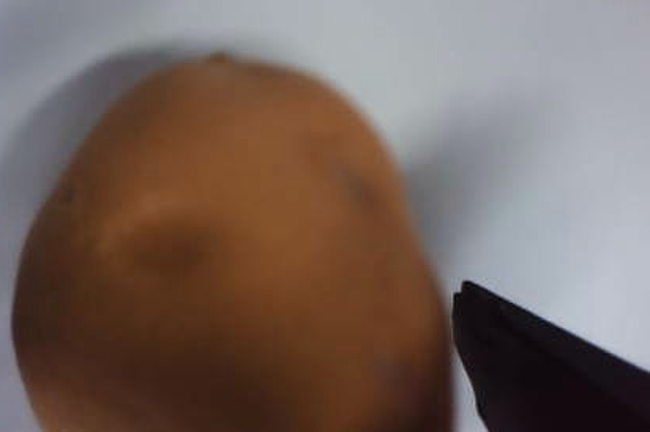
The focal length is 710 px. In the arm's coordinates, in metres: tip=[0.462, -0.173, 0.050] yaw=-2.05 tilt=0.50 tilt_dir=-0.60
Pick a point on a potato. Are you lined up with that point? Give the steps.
Potato: pixel (234, 308)
Where the gripper would land: (221, 309)
Gap right in the image ≈ 0.000 m
Gap up in the image ≈ 0.001 m
Image right, in the arm's axes = (cos(yaw), sin(yaw)) = (cos(-2.05), sin(-2.05)) = (-0.461, -0.887)
Image up, in the arm's axes = (-sin(yaw), cos(yaw)) = (0.887, -0.461)
Move = gap right × image right + gap up × image up = 0.000 × (-0.461, -0.887) + 0.001 × (0.887, -0.461) = (0.001, 0.000) m
Target = tip + move = (0.462, -0.173) + (0.001, 0.000) = (0.463, -0.173) m
Length of the move = √(0.001² + 0.000²) = 0.001 m
Lined up (within 0.02 m)? 0.001 < 0.02, so yes
